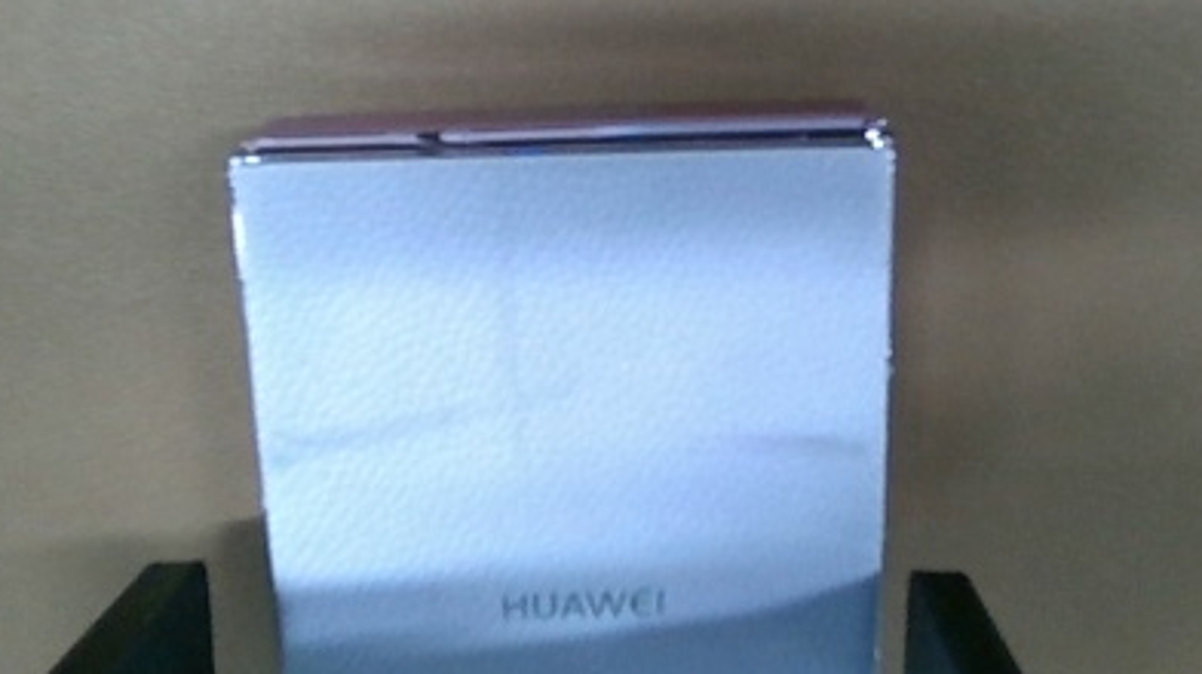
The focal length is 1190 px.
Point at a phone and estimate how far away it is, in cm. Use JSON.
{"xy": [568, 347], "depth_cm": 13.4}
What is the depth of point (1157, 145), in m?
0.15
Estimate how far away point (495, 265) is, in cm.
13.1
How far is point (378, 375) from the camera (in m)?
0.13
